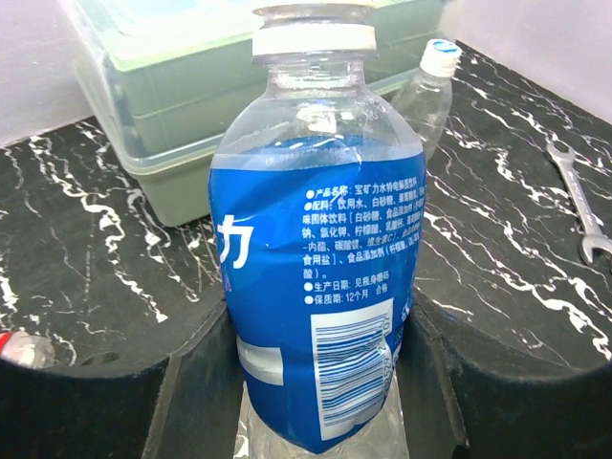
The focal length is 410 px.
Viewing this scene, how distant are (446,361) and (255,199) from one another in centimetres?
5.2

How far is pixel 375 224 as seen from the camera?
89 millimetres

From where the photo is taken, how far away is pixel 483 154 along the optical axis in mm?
589

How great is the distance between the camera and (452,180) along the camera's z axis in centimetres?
55.2

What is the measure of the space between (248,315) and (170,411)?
0.030 metres

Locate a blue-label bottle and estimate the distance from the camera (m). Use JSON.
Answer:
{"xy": [316, 259], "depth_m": 0.089}

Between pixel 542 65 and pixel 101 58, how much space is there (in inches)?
28.49

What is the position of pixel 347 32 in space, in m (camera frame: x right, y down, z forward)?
(0.010, -0.045, 0.093)

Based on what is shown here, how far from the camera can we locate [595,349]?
1.333 ft

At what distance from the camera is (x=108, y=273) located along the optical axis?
0.447 meters

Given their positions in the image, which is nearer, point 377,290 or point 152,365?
point 152,365

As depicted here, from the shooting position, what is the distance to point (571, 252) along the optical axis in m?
0.482

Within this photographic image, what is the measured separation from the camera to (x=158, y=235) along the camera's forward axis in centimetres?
47.9

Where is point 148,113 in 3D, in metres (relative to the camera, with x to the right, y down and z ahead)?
(-0.139, -0.103, 0.375)

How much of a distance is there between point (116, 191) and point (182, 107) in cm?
18.8

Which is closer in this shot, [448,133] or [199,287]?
[199,287]

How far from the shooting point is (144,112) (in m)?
0.373

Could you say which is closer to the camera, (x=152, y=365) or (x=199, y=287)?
(x=152, y=365)
